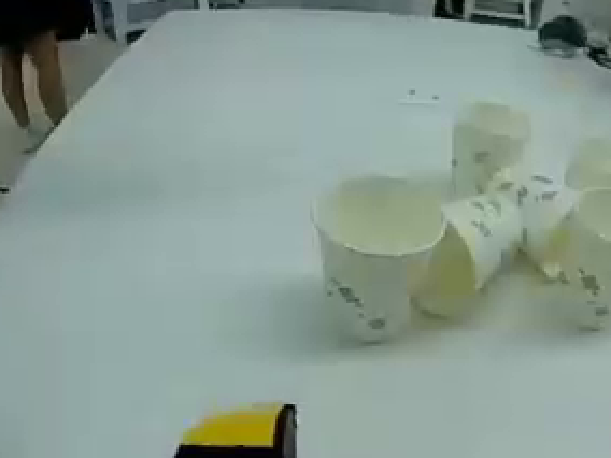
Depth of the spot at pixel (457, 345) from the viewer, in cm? approx. 27cm
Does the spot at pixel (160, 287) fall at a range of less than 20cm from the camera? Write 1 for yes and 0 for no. 0
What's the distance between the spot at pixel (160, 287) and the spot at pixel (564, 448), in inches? approx. 11in
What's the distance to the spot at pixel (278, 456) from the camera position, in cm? approx. 9cm
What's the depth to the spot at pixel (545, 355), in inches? approx. 10in
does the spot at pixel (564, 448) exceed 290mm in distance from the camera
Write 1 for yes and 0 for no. 0
